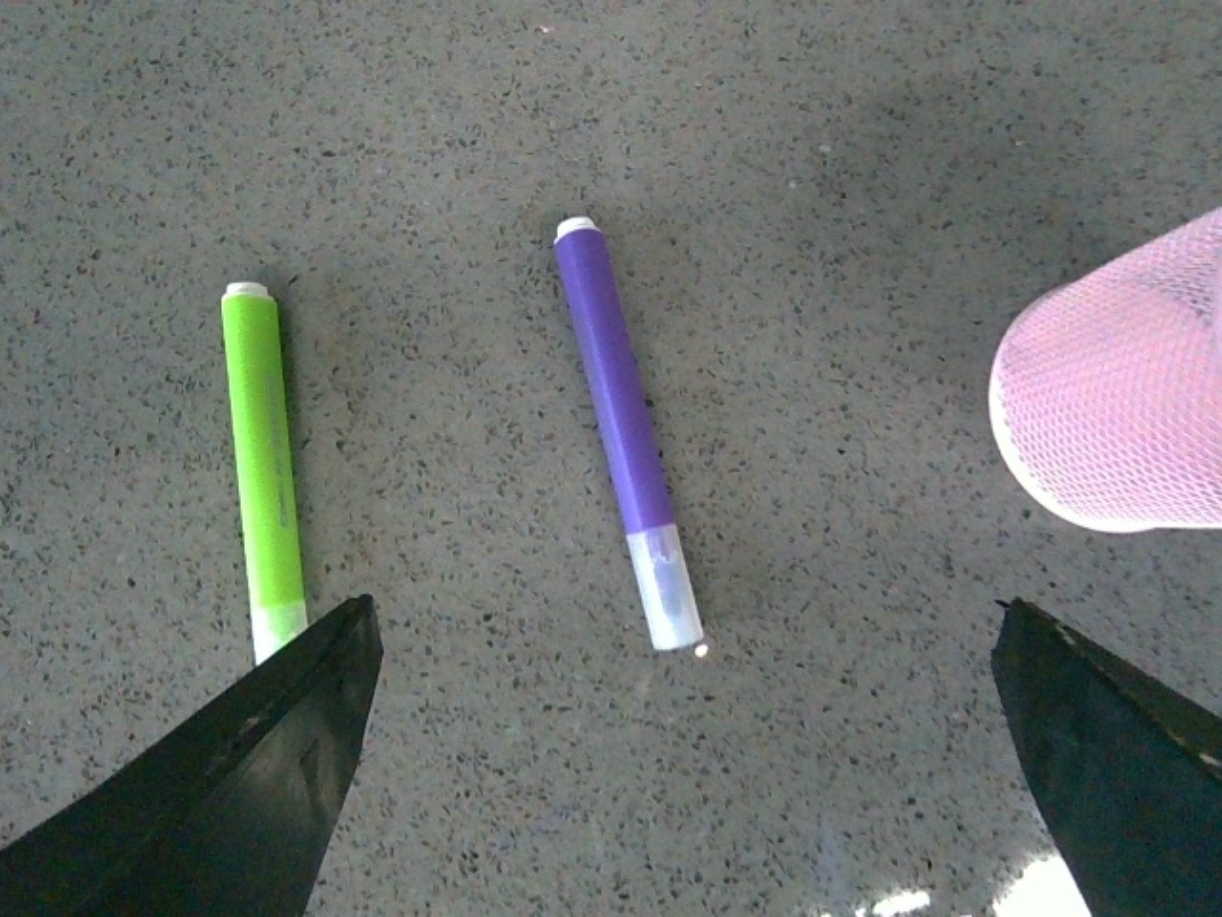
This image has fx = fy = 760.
Q1. From where this photo was taken, how far away is the cup seen at (1129, 402), in cm? Just the number.
A1. 18.0

Q2. Would you say the purple pen seen at (619, 442) is wider than 3cm?
A2. no

Q3. How far does the camera sit from the purple pen seen at (619, 442), in cm? Just the number.
A3. 22.4

Q4. Length of the purple pen seen at (619, 442), in cm? Just the number.
A4. 13.2

